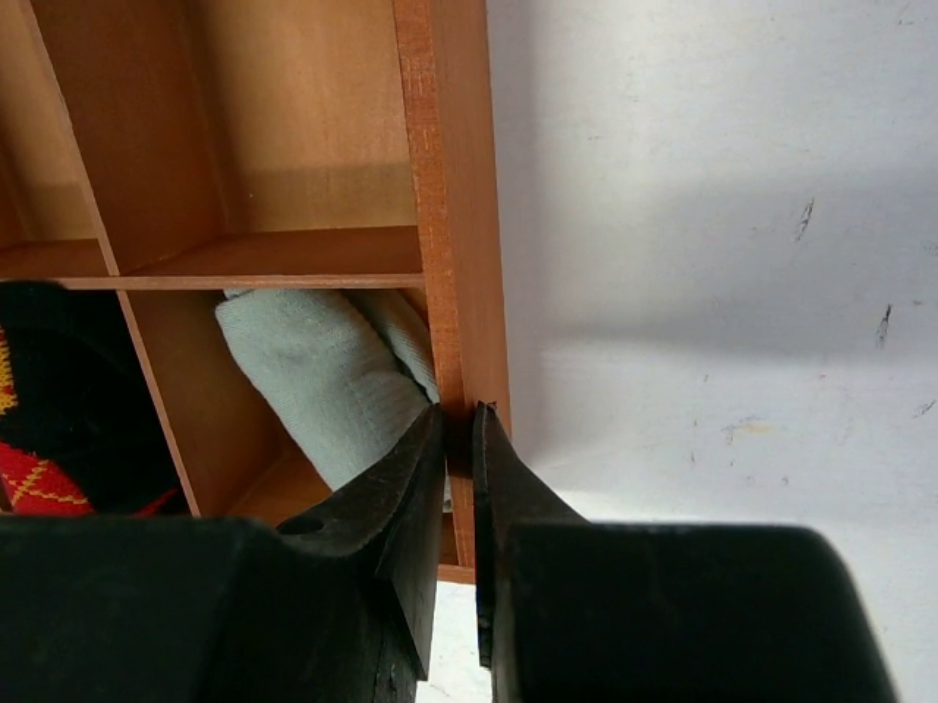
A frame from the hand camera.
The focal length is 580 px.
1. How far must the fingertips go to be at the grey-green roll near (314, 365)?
4.3 centimetres
